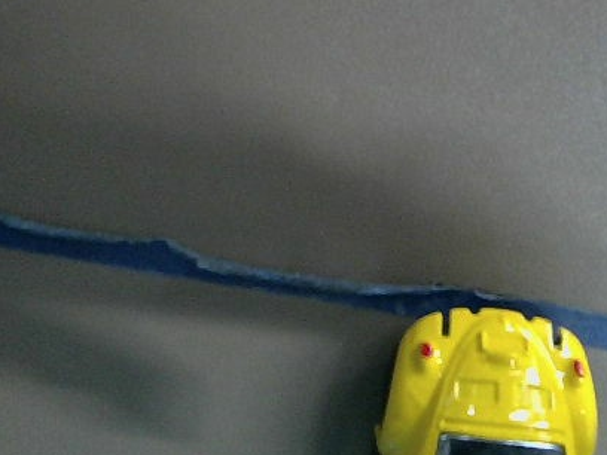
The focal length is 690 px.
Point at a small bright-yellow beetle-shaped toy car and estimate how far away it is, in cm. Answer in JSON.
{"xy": [488, 426], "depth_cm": 13.3}
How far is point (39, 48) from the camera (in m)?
0.141
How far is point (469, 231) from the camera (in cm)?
15.4
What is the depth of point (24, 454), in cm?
17.0
